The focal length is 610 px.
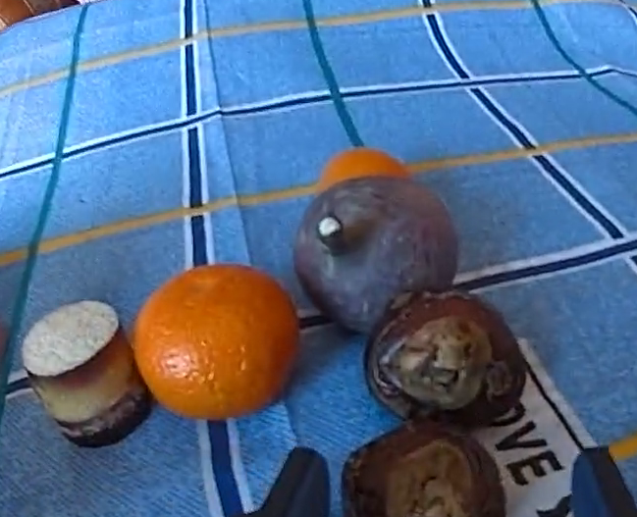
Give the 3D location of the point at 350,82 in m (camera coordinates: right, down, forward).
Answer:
(0.015, -0.097, 0.323)

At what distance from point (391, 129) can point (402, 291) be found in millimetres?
149

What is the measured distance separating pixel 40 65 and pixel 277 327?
0.30m

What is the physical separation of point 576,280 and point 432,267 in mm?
65

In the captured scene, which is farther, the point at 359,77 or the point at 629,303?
the point at 359,77

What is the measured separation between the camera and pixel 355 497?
123 millimetres

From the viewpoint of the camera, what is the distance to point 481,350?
0.14 metres

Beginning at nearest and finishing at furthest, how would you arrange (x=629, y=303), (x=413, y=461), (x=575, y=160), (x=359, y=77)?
(x=413, y=461)
(x=629, y=303)
(x=575, y=160)
(x=359, y=77)

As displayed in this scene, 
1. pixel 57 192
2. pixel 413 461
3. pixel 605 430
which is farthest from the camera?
pixel 57 192

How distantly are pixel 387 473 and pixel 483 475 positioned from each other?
21 millimetres

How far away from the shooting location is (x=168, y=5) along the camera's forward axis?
37.4 cm

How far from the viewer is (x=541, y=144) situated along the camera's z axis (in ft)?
0.89

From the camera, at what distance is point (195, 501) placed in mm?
143

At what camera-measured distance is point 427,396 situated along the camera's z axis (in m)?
0.14

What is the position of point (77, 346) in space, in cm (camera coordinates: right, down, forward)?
(-6.7, 2.2, 15.5)

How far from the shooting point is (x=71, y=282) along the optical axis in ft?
0.74

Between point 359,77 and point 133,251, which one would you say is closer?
point 133,251

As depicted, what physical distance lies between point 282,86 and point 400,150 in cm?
8.8

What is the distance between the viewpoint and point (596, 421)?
147 millimetres

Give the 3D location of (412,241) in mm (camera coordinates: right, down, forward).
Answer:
(25, -5, 162)

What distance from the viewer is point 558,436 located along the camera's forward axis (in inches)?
5.71

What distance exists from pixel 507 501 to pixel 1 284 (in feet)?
0.70

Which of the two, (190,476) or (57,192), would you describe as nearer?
(190,476)
